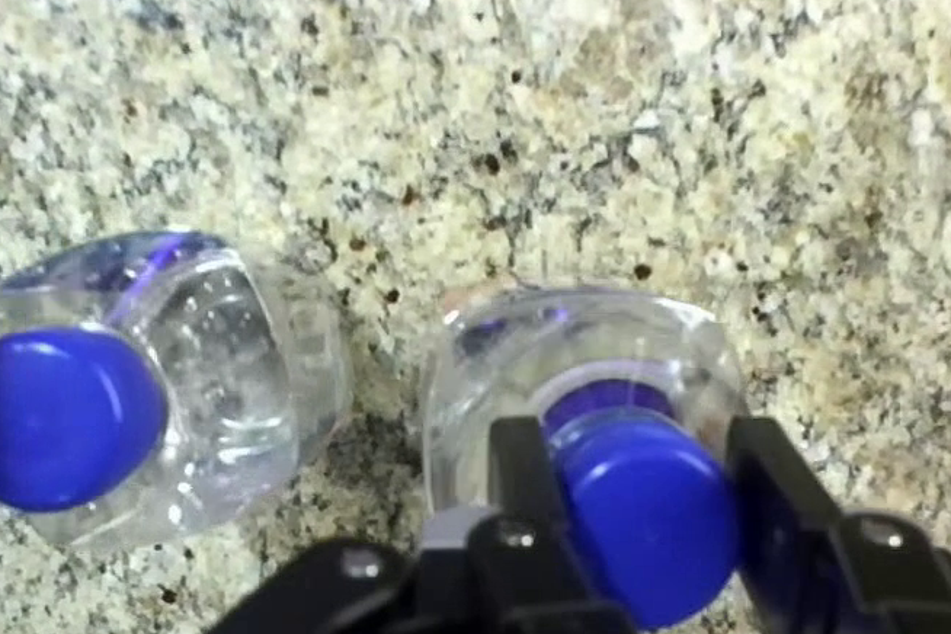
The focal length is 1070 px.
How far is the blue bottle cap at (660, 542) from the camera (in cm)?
15.9
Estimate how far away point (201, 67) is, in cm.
34.0
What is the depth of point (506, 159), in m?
0.34
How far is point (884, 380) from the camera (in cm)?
34.9
